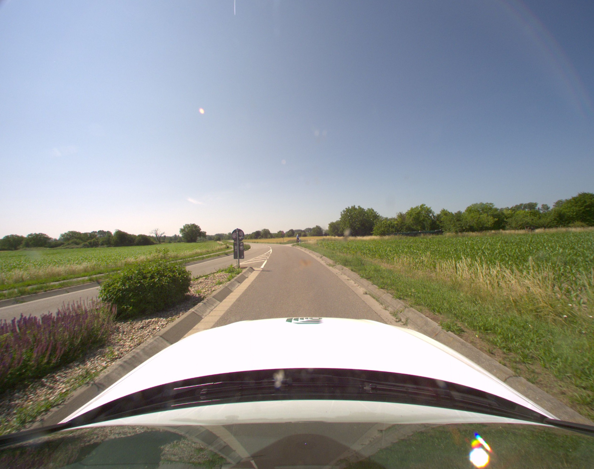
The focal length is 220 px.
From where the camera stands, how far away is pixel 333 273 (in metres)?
8.51

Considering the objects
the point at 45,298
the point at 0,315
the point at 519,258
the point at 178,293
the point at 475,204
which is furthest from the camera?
the point at 475,204

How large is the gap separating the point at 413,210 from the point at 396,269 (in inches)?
2553

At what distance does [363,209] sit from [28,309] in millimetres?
71294

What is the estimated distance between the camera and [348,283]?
22.6 feet

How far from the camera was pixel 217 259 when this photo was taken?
1737 cm

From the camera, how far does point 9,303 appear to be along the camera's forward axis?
6.14 m

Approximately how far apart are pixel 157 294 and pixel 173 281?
406 mm

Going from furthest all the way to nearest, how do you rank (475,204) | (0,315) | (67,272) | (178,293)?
(475,204)
(67,272)
(0,315)
(178,293)

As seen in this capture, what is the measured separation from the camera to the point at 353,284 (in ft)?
22.1

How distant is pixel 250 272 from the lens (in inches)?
353

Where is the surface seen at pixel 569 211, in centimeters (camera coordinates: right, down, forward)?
(6654, -528, 5502)

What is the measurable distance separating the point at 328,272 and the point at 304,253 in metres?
9.26

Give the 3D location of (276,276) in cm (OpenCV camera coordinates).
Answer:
(-90, 160, 826)

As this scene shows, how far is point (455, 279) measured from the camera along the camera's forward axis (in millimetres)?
5999

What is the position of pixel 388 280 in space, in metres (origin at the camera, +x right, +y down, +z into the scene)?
(2.49, 1.32, 6.30)

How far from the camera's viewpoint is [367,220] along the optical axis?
6840 centimetres

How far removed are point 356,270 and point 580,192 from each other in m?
83.0

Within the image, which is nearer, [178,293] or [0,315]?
[178,293]

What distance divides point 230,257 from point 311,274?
39.0ft

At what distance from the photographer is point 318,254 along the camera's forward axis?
1586 centimetres

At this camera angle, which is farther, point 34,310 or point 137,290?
point 34,310

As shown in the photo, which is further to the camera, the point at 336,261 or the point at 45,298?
the point at 336,261
